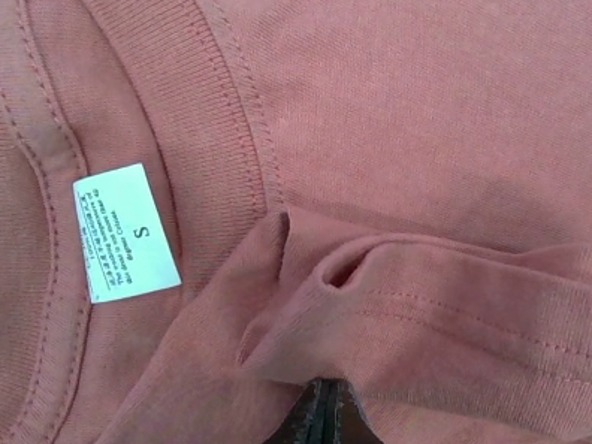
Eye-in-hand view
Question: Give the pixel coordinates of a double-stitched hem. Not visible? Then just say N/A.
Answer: <504, 323>

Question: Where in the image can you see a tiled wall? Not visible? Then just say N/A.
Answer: N/A

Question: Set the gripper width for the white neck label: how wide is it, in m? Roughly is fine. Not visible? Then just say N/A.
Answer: 0.02 meters

